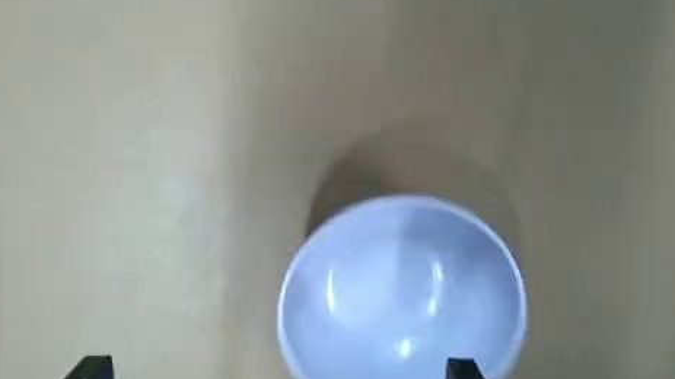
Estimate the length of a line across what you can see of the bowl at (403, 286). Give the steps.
Physical size: about 13.7 cm
Edges: (277, 313), (525, 313)
Apparent size = 525 - 277 = 248 px
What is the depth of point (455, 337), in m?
0.343
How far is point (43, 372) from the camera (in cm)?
36.7
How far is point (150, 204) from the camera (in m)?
0.344
